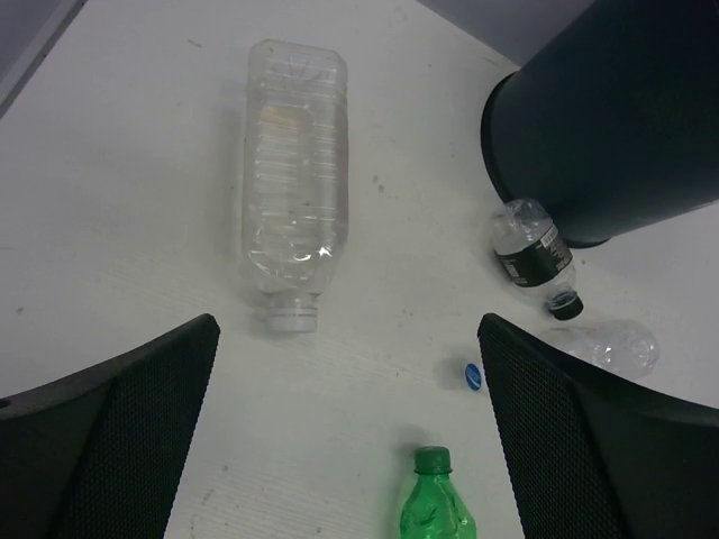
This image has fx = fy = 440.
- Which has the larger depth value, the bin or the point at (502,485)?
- the point at (502,485)
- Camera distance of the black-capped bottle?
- 16.4 inches
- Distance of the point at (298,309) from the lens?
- 14.8 inches
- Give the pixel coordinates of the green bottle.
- (431,500)
